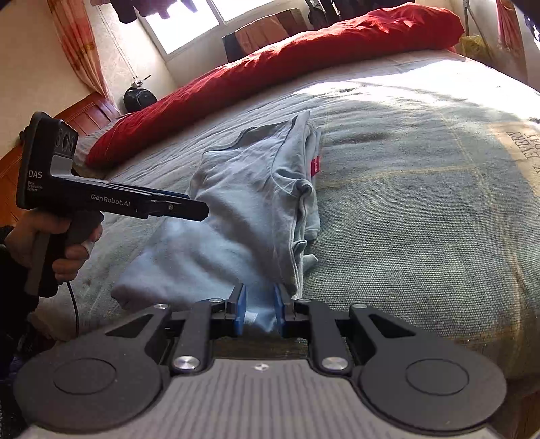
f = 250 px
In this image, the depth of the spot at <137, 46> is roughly 186.0 cm.
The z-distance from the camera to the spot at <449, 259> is 11.6 cm.
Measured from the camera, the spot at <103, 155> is 109.5 cm away.
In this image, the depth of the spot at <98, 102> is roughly 142.6 cm.
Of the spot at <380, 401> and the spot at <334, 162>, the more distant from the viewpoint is the spot at <334, 162>.
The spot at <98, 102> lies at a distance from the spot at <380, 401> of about 214.0 cm.
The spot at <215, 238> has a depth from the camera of 20.1 cm.
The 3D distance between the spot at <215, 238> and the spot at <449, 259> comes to 17.0 cm.
